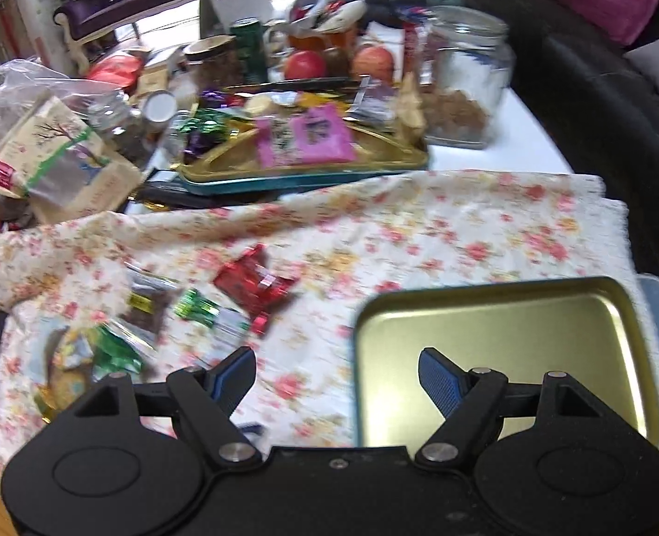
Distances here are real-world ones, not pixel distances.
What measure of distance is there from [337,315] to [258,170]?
17.5 cm

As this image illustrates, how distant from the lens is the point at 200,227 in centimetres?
34.5

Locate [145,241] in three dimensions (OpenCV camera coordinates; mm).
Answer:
(-208, -30, 351)

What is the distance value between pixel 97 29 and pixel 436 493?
2.555m

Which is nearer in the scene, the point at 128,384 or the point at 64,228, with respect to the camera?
the point at 128,384

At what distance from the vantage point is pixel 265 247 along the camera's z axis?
364 millimetres

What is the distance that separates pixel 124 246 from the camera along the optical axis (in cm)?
35.2

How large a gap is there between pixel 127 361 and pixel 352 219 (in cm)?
27.2

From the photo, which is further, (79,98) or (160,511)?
(79,98)

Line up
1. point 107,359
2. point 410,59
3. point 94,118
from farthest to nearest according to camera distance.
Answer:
point 410,59, point 94,118, point 107,359

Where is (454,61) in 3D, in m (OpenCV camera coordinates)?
(0.151, -0.253, 0.349)

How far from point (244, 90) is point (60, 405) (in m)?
0.456

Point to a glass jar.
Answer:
(467, 75)

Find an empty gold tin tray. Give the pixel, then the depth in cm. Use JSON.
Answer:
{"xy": [499, 349], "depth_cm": 28.5}

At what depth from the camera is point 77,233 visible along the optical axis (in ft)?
1.077

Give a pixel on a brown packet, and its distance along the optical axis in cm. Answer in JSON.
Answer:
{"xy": [146, 310], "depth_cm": 29.9}

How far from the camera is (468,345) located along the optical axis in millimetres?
290

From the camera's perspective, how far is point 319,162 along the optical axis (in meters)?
0.366

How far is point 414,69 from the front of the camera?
0.397 meters

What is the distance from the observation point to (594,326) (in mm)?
284

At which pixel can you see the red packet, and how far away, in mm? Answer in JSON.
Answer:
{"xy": [253, 284], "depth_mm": 301}

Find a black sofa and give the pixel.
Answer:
(629, 149)
